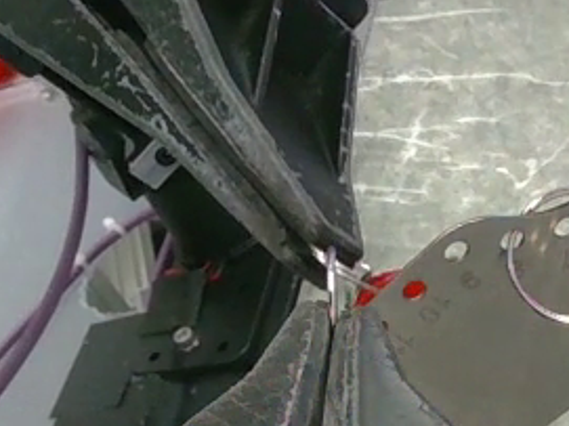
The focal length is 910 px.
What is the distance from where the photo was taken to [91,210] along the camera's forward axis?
24.82 inches

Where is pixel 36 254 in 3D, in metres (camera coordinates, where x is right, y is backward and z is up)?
(-0.162, -0.623, -0.028)

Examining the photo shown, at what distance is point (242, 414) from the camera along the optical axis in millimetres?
96

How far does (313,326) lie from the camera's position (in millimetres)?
130

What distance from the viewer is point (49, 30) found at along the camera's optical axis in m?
0.19

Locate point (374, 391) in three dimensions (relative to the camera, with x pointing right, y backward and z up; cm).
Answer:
(1.0, -10.1, -2.0)

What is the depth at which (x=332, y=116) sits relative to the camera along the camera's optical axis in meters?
0.20

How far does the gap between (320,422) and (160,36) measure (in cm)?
10.4

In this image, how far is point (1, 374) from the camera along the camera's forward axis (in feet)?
1.75

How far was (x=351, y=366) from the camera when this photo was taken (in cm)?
11.1

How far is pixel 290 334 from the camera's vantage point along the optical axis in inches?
4.97

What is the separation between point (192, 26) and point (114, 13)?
0.75 inches

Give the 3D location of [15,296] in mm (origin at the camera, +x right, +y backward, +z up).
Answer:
(-167, -593, -53)

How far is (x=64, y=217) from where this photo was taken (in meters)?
0.65
